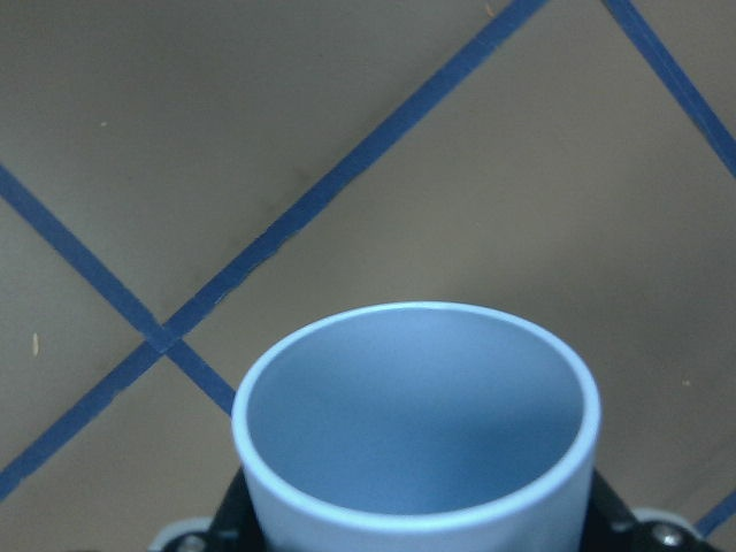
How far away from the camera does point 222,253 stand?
0.746ft

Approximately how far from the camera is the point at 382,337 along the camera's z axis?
205 mm

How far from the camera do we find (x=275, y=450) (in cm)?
17.1

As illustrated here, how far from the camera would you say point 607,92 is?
9.02 inches

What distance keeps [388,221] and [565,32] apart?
0.357ft

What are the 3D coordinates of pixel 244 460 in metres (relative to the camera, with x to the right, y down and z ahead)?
(-0.031, 0.045, 0.133)

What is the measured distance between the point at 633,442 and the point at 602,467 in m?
0.019

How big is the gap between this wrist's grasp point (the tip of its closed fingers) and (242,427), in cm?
5.3

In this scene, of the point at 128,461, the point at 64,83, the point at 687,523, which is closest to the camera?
the point at 64,83

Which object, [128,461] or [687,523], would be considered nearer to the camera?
[128,461]

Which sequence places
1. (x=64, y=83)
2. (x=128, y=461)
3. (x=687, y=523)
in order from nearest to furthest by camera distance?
(x=64, y=83), (x=128, y=461), (x=687, y=523)

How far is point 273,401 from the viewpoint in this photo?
183mm

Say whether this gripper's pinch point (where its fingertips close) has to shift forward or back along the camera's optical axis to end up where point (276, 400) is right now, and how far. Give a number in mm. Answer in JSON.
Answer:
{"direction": "forward", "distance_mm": 24}

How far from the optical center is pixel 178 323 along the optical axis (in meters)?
0.230

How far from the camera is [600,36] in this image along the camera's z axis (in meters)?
0.226

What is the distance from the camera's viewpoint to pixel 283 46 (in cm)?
21.8

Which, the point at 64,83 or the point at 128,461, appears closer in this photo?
the point at 64,83

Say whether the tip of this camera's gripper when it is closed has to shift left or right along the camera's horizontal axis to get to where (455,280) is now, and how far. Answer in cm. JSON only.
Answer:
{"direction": "right", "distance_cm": 2.6}

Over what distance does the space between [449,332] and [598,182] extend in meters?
0.099

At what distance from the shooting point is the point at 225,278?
229 mm

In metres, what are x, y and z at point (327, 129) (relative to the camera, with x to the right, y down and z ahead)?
(-0.018, -0.062, 0.223)

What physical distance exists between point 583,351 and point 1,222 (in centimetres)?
25.7

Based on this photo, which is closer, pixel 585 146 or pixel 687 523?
pixel 585 146

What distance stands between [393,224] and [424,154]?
1.28 inches

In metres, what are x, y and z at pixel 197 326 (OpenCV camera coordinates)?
(-0.074, 0.021, 0.231)

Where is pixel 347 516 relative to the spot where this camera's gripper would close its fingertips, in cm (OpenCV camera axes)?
(-1.6, -1.0, -5.4)

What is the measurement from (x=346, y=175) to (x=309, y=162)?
1.6 centimetres
